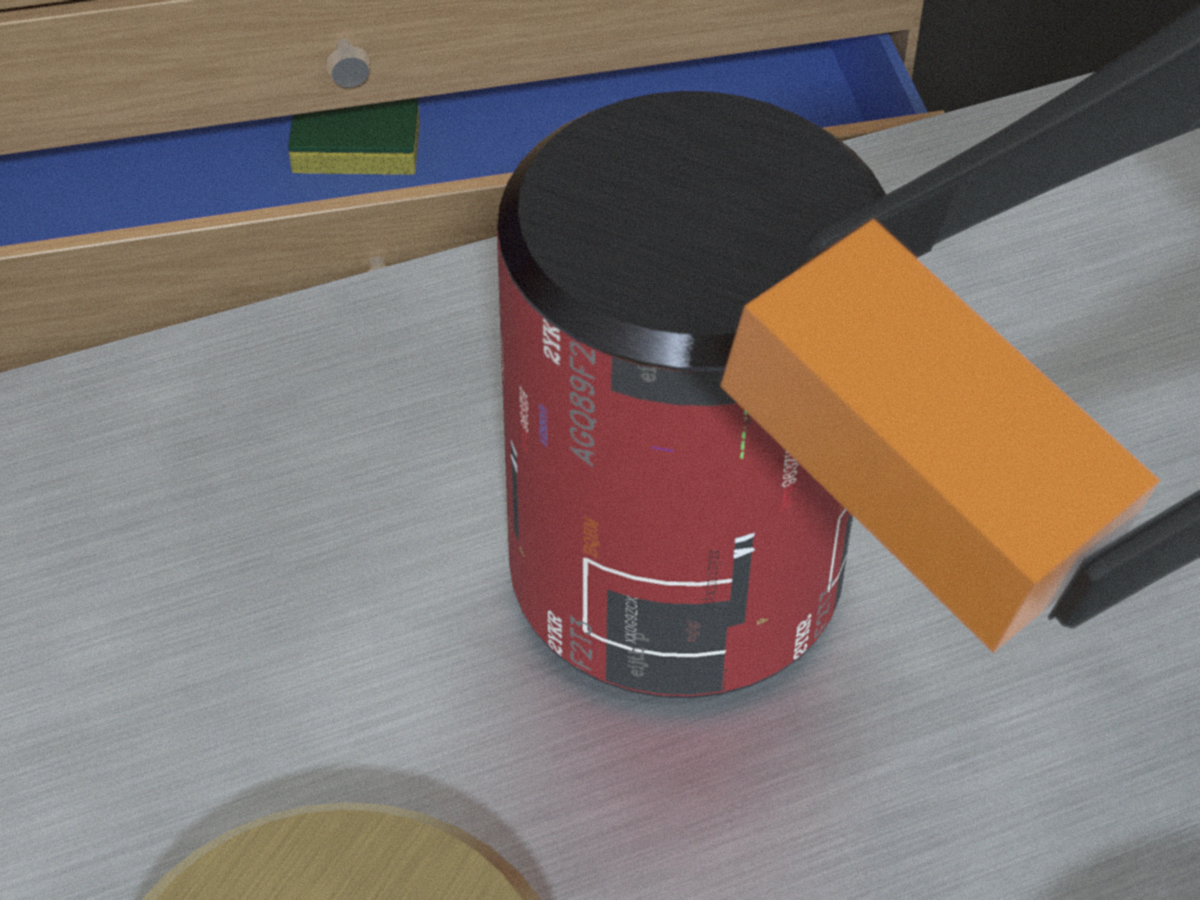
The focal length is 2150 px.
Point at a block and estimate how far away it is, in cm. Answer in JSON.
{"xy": [933, 431], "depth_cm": 28.4}
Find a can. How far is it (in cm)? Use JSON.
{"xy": [635, 405], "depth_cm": 38.6}
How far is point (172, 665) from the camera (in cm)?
46.3
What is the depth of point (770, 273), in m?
0.386
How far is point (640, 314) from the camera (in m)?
0.379
